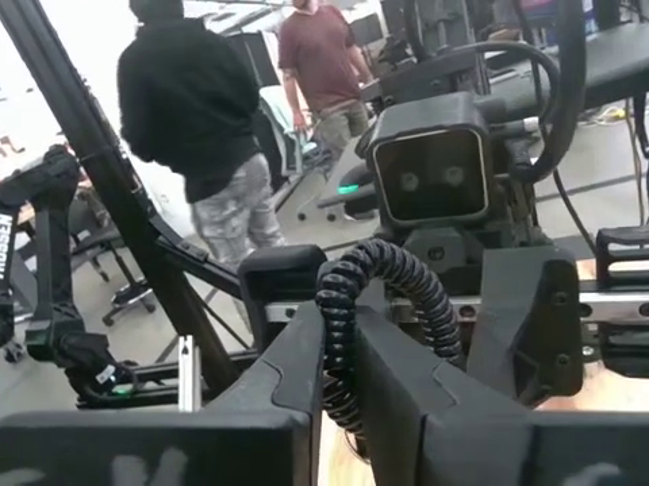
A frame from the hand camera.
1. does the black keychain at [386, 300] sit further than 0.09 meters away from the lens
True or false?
True.
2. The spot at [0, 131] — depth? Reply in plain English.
About 4.30 meters.
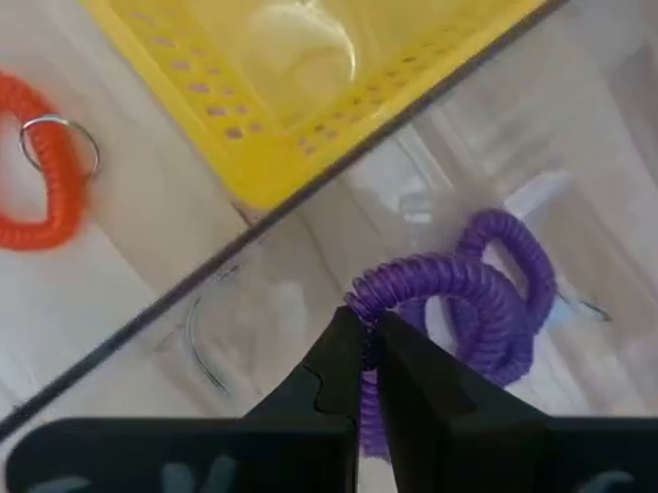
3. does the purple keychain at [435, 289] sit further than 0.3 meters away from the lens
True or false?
False.
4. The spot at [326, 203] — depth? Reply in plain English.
About 0.16 meters.
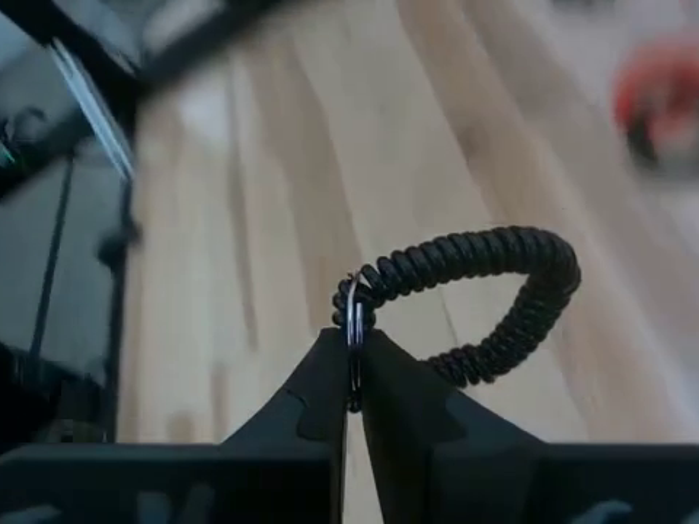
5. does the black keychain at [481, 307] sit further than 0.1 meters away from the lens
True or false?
True.
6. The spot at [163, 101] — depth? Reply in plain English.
About 0.56 meters.
